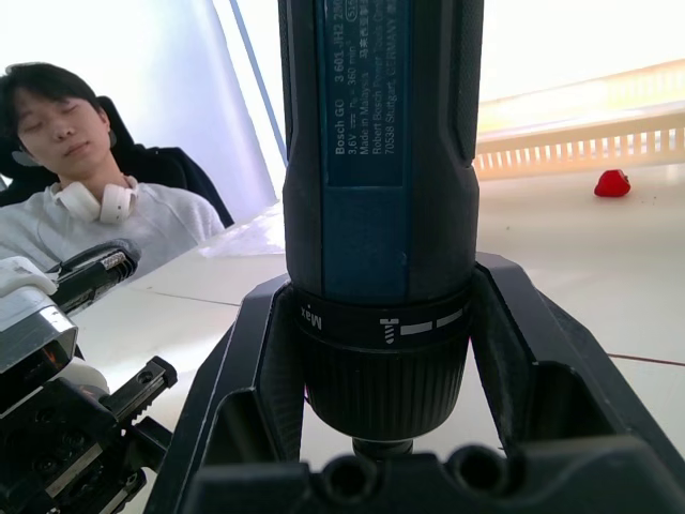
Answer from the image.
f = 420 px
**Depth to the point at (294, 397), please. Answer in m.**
Maybe 0.078 meters.

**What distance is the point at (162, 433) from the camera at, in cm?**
About 16.3 centimeters from the camera.

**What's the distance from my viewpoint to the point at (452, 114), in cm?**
Roughly 6.6 centimeters.

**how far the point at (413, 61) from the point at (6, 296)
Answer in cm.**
12.4 centimeters or so.

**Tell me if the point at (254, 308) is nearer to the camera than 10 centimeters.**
Yep

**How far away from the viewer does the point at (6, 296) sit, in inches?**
Approximately 4.5 inches.

